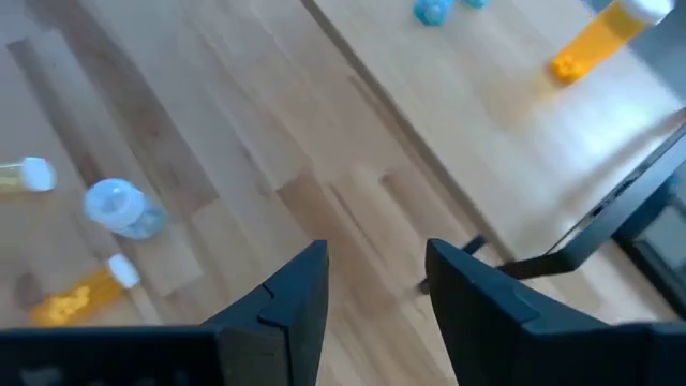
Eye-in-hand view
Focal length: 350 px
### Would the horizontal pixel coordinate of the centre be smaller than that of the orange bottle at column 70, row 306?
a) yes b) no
b

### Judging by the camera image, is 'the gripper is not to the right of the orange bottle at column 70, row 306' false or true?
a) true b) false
b

